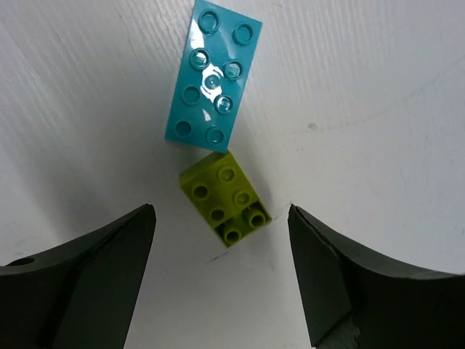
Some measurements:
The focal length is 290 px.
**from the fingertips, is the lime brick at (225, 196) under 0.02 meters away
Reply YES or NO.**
YES.

